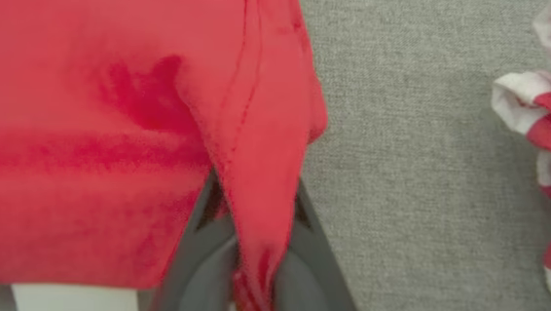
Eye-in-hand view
[request] Work out how much farther point (331, 70) lies from the camera than point (498, 249) does. I need it in centimeters.
[reply] 2.8
[request] How far does the camera sit from point (55, 48)? I need it in centimeters.
[reply] 14.5
[request] Who's closer to the camera, point (512, 70) or point (401, 196)?
[reply] point (401, 196)
[request] Please verify whether the lens is less than 10 cm from point (494, 303). Yes or no?
[reply] No.
[request] Find the depth of point (459, 183). I need it in centimeters.
[reply] 16.6
[request] Now find how far point (55, 48) is from point (512, 70). I need it in centimeters.
[reply] 17.0
[request] How far apart, point to point, are point (401, 196) and point (331, 70)? I need it in centimeters.
[reply] 5.4
